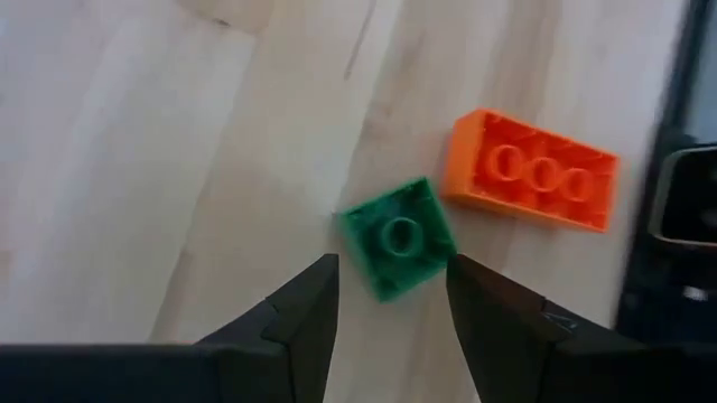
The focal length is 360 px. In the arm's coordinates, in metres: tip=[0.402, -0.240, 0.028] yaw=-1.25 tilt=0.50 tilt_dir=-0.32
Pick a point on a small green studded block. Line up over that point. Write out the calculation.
Small green studded block: at (399, 236)
Spot straight below the gripper: (382, 264)
Gap right in the image ≈ 0.005 m
Gap up in the image ≈ 0.010 m
Image right, in the arm's axes = (cos(yaw), sin(yaw)) = (cos(-1.25), sin(-1.25)) = (0.315, -0.949)
Image up, in the arm's axes = (-sin(yaw), cos(yaw)) = (0.949, 0.315)
Move = gap right × image right + gap up × image up = 0.005 × (0.315, -0.949) + 0.010 × (0.949, 0.315) = (0.011, -0.002) m
New position = tip + move = (0.402, -0.240) + (0.011, -0.002) = (0.413, -0.242) m
Length of the move = √(0.011² + (-0.002)²) = 0.011 m
Lined up already (within 0.02 m)? 0.011 < 0.02, so yes
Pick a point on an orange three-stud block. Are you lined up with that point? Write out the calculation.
Orange three-stud block: at (532, 171)
Spot straight below the gripper: (382, 264)
Gap right in the image ≈ 0.058 m
Gap up in the image ≈ 0.033 m
Image right, in the arm's axes = (cos(yaw), sin(yaw)) = (cos(-1.25), sin(-1.25)) = (0.315, -0.949)
Image up, in the arm's axes = (-sin(yaw), cos(yaw)) = (0.949, 0.315)
Move = gap right × image right + gap up × image up = 0.058 × (0.315, -0.949) + 0.033 × (0.949, 0.315) = (0.050, -0.045) m
New position = tip + move = (0.402, -0.240) + (0.050, -0.045) = (0.452, -0.285) m
Length of the move = √(0.050² + (-0.045)²) = 0.067 m
Lined up (within 0.02 m)? 0.067 ≥ 0.02, so no
